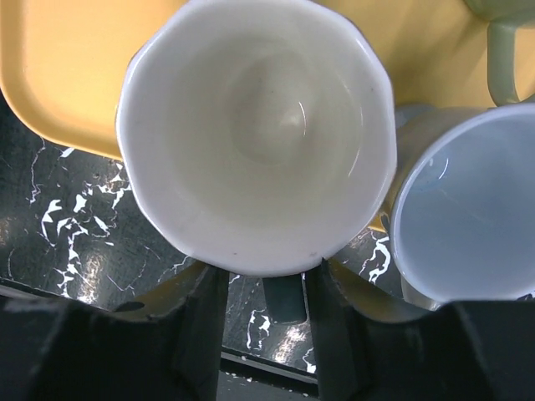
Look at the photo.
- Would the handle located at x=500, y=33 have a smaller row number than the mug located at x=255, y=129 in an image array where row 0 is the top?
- Yes
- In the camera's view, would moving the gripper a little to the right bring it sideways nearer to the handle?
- Yes
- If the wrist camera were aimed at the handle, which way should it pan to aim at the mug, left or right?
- Left
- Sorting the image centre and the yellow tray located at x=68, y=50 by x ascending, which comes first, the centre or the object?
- The object
